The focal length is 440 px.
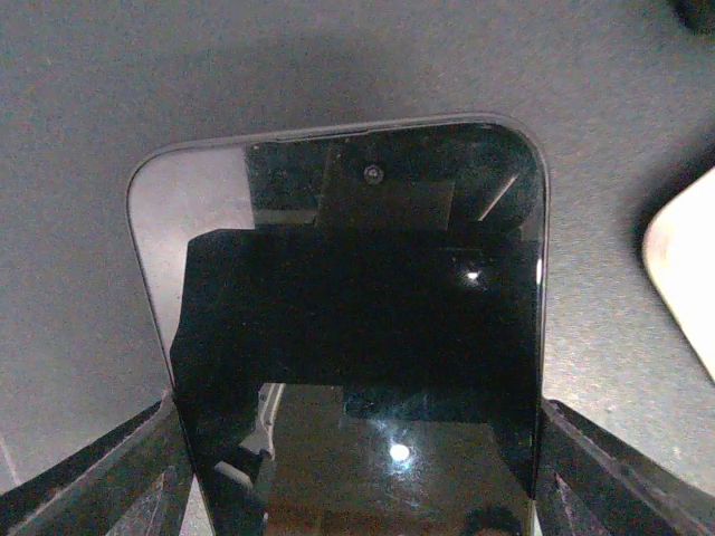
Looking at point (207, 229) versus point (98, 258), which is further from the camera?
point (98, 258)

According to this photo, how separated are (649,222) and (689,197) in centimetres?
1.2

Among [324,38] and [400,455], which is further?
[324,38]

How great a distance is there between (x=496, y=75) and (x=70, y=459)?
120 mm

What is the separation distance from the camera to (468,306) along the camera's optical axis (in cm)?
7.7

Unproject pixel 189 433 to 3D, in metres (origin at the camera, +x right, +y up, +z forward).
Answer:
(-0.035, -0.034, 0.090)

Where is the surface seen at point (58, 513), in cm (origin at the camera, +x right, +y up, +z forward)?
(-3.7, -3.0, 5.4)

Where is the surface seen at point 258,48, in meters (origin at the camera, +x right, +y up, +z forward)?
(-0.024, 0.054, 0.105)

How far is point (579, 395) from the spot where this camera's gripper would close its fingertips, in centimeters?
7.3

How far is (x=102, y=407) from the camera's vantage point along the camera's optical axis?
0.116m

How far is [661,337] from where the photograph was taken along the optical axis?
5.09 inches

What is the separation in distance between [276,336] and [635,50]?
117mm

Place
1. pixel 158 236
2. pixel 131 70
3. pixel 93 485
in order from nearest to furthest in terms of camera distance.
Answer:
pixel 93 485, pixel 158 236, pixel 131 70

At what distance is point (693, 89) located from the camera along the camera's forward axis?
117 millimetres

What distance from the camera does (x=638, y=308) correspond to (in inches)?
4.99

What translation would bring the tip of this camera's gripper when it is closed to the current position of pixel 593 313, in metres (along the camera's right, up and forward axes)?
(0.067, 0.021, 0.030)

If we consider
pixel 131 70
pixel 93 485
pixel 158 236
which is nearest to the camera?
pixel 93 485

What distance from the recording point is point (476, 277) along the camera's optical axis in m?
0.076

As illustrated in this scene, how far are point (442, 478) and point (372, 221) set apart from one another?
5.2 cm

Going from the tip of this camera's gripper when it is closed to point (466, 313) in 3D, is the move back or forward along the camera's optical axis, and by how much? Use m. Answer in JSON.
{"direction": "back", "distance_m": 0.018}

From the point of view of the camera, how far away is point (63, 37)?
0.329 ft

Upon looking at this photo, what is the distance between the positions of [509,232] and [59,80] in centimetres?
10.6

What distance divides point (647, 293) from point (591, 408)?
3.8 centimetres

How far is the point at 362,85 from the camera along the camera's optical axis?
0.109m

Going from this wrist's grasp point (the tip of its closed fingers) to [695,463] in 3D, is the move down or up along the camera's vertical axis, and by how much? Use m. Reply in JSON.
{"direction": "down", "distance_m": 0.028}

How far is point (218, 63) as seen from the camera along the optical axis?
0.104m

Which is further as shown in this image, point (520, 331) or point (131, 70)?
point (131, 70)
